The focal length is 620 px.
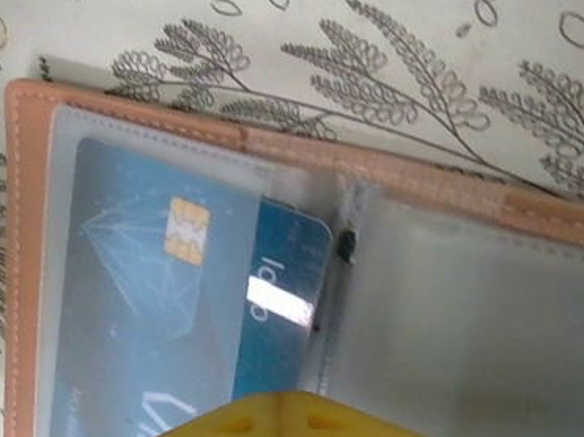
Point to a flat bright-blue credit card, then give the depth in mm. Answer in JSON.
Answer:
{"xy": [159, 269], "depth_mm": 121}

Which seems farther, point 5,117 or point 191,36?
point 5,117

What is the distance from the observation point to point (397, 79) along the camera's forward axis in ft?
0.317

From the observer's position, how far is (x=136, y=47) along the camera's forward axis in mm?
118

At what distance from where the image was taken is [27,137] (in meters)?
0.133

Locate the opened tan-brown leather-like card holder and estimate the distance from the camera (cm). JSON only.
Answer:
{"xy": [22, 285], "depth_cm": 14.4}

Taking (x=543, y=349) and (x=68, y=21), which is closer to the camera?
(x=543, y=349)

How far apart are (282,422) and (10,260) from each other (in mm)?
93

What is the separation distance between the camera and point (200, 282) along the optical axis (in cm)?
11.7

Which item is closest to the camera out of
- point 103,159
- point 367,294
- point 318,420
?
point 318,420

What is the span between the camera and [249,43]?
0.351 feet

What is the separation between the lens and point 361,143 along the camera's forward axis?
0.333 feet

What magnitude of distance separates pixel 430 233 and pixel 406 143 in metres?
0.015

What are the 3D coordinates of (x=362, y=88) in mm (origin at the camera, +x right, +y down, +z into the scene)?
(11, -21, 99)

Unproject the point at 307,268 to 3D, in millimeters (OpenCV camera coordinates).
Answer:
(3, 8, 104)

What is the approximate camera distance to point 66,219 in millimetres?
132

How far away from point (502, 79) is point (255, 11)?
0.043 metres

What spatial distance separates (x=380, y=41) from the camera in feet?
0.317
